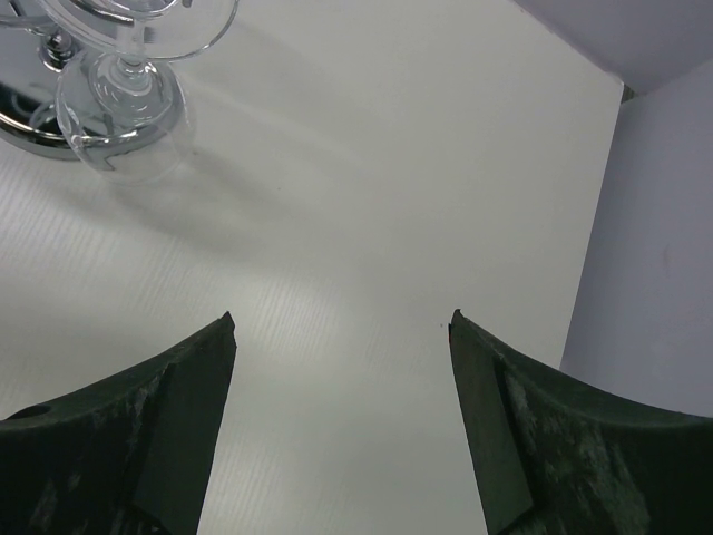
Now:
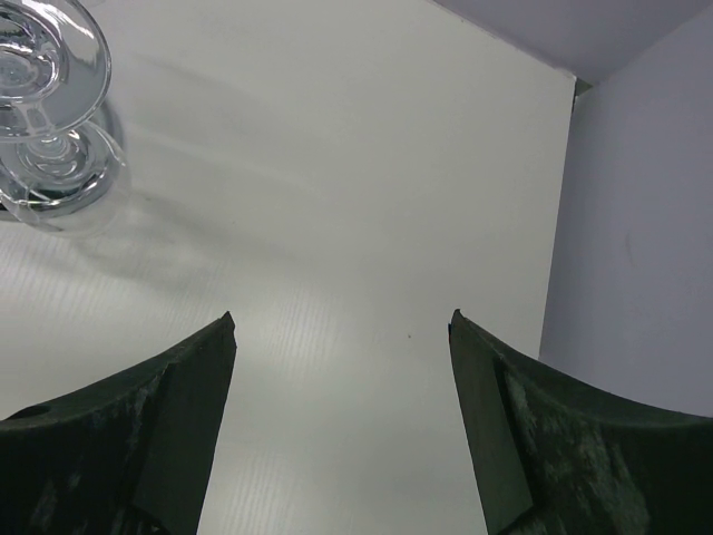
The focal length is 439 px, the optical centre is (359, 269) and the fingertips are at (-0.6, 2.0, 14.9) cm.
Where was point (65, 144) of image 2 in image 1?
[147, 79]
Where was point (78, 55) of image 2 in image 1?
out of view
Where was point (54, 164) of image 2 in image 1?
[129, 98]
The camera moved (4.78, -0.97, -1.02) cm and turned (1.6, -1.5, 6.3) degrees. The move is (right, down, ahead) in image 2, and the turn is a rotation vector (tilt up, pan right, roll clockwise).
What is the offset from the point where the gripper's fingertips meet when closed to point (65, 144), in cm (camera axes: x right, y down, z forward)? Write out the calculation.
In image 1: (147, 79)
Lens distortion: small
Without the rotation = (147, 79) rotated by (-1.6, 1.5, -6.3) degrees = (145, 119)
Shift in x = 145 - 65 = 80 px
Pixels from centre = 145 - 359 = -214 px
Depth = (focal length * move right - pixels from centre * move ahead) / shift = (439 * 4.78 - (-214) * (-1.02)) / 80 = (2098.42 - 218.28) / 80 = 1880.14 / 80 = 23.5 cm
Right of the camera ~ -16.0 cm
Down from the camera ~ -6.8 cm
From the fingertips = (right, down, depth) - fingertips = (-16.0, -6.8, 23.5) - (-0.6, 2.0, 14.9) = (-15.4, -8.8, 8.6) cm
Between the fingers? no
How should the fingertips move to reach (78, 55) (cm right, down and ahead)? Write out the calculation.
In image 1: out of view, so can't triangulate
Depth ~ 17.1 cm
Right of the camera ~ -11.1 cm
Down from the camera ~ -8.5 cm
From the fingertips = (right, down, depth) - fingertips = (-11.1, -8.5, 17.1) - (-0.6, 2.0, 14.9) = (-10.5, -10.5, 2.2) cm
Between the fingers? no
